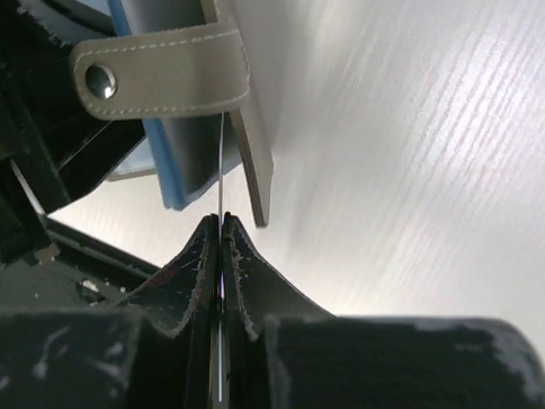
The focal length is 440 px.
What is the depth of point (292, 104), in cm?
19.5
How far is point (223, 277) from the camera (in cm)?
9.3
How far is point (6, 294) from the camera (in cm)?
27.8
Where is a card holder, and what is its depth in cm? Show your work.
Location: (189, 71)
Edges: (78, 92), (244, 52)
Size in pixels = √((244 - 78)² + (92 - 52)²) = 171 px
Physical size ≈ 4.3 cm
Depth = focal length · physical size / size in pixels = 440 · 4.3 / 171 = 11.1 cm
